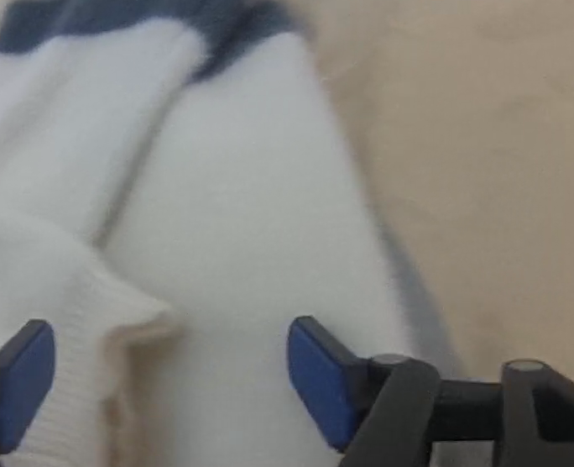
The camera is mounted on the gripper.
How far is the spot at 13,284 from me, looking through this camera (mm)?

roughly 231 mm

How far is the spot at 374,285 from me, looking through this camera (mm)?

roughly 198 mm

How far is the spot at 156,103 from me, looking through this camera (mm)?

roughly 251 mm

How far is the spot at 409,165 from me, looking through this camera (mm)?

roughly 230 mm

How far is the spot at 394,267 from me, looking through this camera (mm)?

roughly 209 mm

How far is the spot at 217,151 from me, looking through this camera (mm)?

roughly 242 mm

